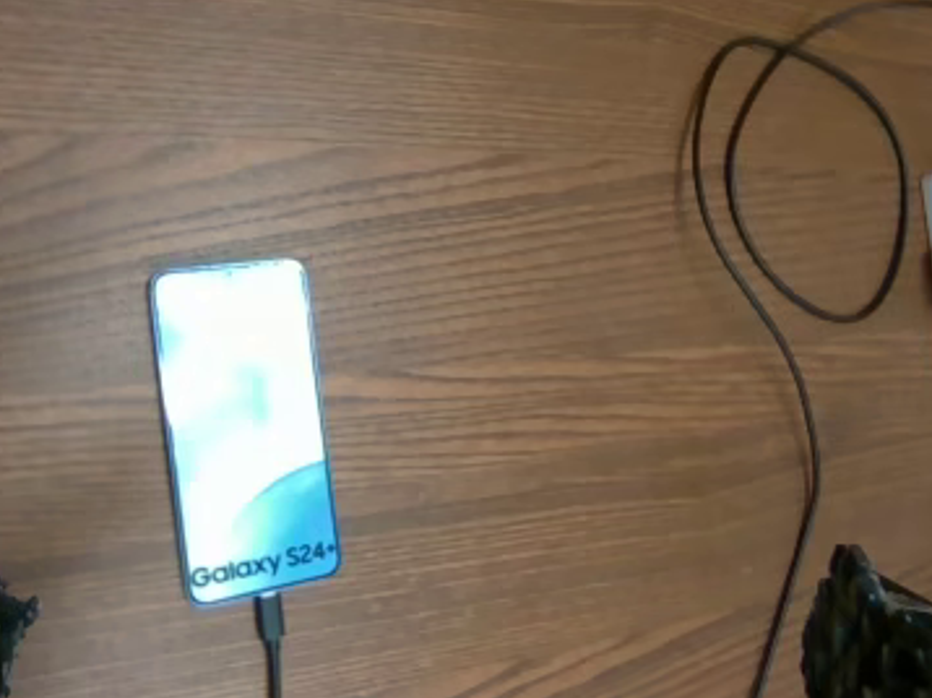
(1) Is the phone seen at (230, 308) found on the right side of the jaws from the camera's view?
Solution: No.
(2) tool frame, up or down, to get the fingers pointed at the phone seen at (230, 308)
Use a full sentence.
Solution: To aim directly at the phone seen at (230, 308), the end effector must shift, in its own frame, down.
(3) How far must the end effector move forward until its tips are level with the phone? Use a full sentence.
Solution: In the pointing direction, the distance still to close between the jaws and the phone is 295 millimetres.
